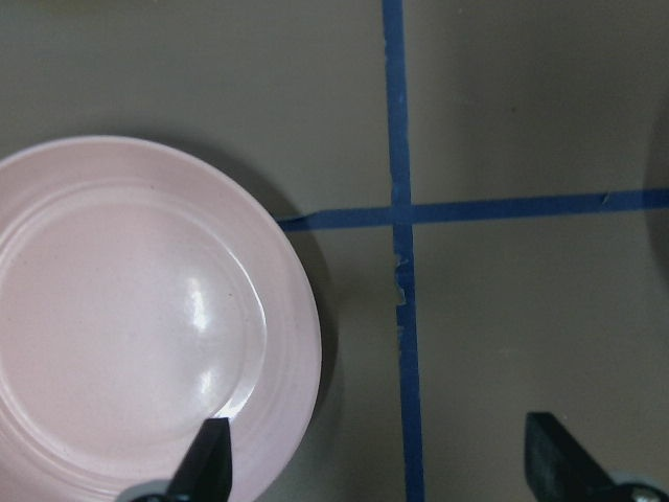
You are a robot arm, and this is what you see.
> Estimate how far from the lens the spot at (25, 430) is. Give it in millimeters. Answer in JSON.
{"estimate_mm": 270}
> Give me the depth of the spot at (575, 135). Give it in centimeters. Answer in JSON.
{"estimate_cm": 24.5}
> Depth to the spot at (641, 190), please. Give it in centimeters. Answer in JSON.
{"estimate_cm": 24.8}
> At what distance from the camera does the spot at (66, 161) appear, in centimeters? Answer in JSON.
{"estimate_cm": 24.8}
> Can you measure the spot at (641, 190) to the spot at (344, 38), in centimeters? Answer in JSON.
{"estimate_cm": 16.8}
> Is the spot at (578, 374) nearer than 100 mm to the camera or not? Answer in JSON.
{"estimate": false}
